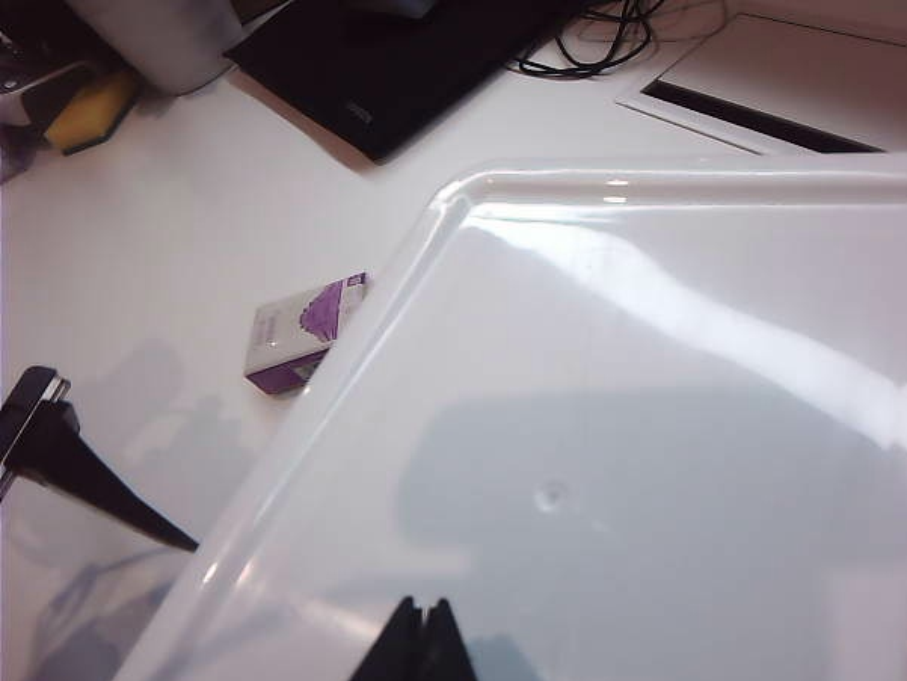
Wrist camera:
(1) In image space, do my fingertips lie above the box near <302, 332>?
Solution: no
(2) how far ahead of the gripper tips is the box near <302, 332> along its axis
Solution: 27.3 cm
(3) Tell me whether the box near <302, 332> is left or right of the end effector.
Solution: left
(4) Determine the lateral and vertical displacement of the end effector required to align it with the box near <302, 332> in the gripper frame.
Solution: left 10.3 cm, then down 10.7 cm
